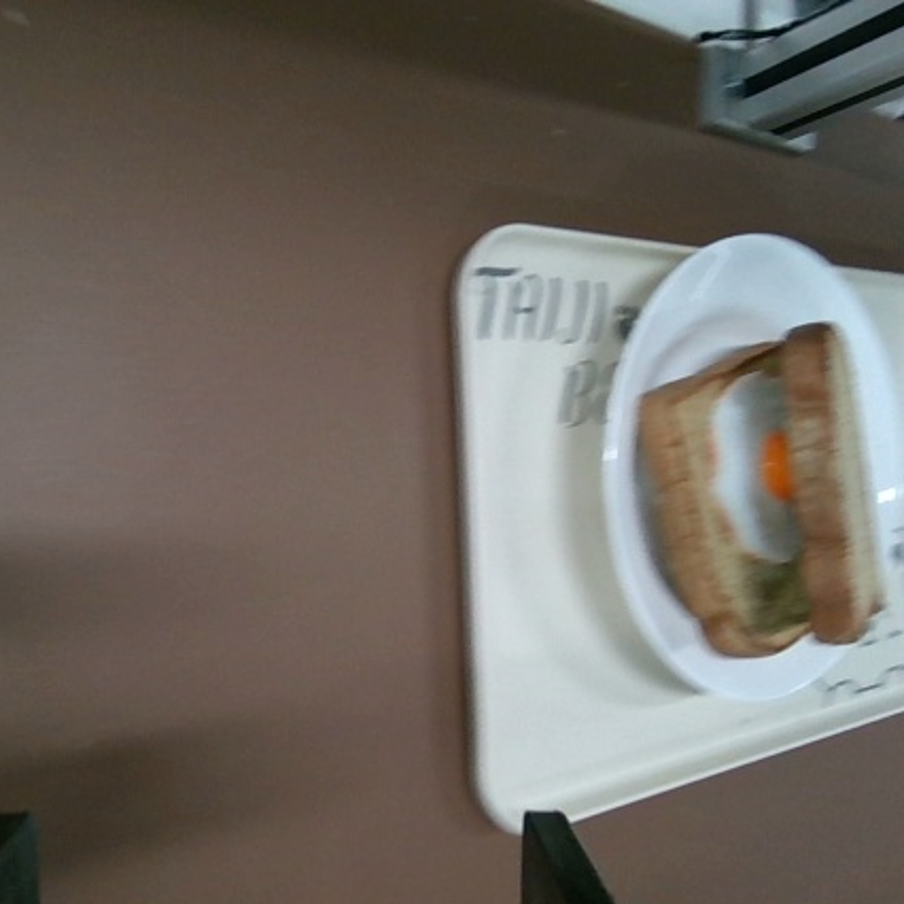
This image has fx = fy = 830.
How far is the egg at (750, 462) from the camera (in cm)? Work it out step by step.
True size ≈ 8.6 cm
Edge pixels: (741, 375), (761, 557)
Size in pixels = √((761 - 741)² + (557 - 375)²) = 183 px
Distance = focal length · true size / size in pixels = 830 · 8.6 / 183 = 39.0 cm
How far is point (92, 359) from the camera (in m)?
0.28
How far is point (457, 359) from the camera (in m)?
0.34
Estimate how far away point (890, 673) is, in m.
0.50
